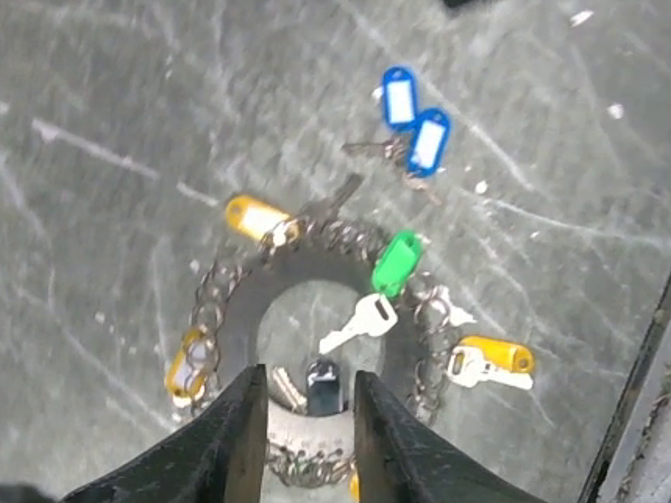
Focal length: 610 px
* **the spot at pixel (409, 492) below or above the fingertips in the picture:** below
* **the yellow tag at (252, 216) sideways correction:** 4.6 centimetres left
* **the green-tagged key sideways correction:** 4.9 centimetres right
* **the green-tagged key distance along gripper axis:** 19.1 centimetres
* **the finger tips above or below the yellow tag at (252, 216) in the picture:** below
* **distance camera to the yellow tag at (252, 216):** 40.4 centimetres
